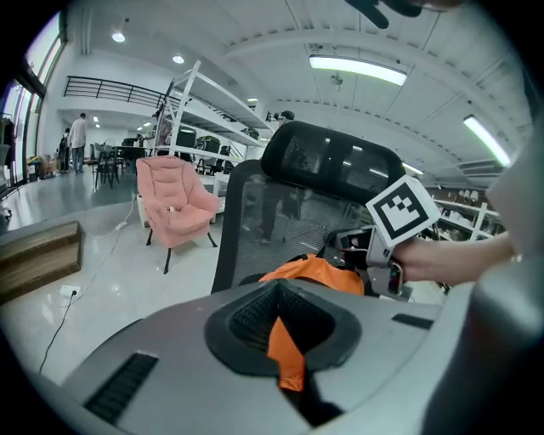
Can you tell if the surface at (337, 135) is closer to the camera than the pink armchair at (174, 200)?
Yes.
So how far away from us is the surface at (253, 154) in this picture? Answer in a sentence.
The surface at (253, 154) lies at roughly 2.77 metres from the camera.
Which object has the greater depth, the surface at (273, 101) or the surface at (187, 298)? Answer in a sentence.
In this photo, of the surface at (273, 101) and the surface at (187, 298), the more distant one is the surface at (273, 101).
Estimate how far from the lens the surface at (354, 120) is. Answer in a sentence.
The distance between the lens and the surface at (354, 120) is 2.25 metres.
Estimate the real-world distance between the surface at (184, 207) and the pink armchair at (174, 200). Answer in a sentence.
Taking depth into account, the surface at (184, 207) and the pink armchair at (174, 200) are 0.13 metres apart.
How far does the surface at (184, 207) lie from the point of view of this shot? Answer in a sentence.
Along the camera's viewing axis, the surface at (184, 207) is 1.17 metres out.
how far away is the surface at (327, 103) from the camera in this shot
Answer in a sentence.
In camera coordinates, the surface at (327, 103) has a depth of 2.21 metres.
